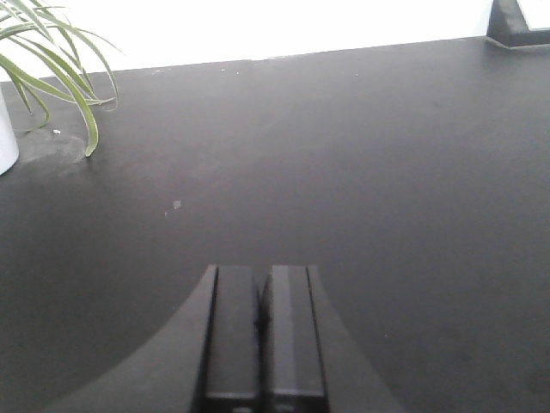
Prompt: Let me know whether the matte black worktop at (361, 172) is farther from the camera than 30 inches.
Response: no

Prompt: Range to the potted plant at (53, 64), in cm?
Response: Approximately 53.7 centimetres.

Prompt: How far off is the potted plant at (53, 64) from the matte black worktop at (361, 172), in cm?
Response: Estimated: 40.3 centimetres.

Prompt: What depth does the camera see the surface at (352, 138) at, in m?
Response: Looks like 0.490 metres.

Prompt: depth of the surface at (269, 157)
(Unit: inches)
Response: About 18.7 inches.

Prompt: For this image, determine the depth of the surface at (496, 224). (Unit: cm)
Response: Maybe 34.0 centimetres.

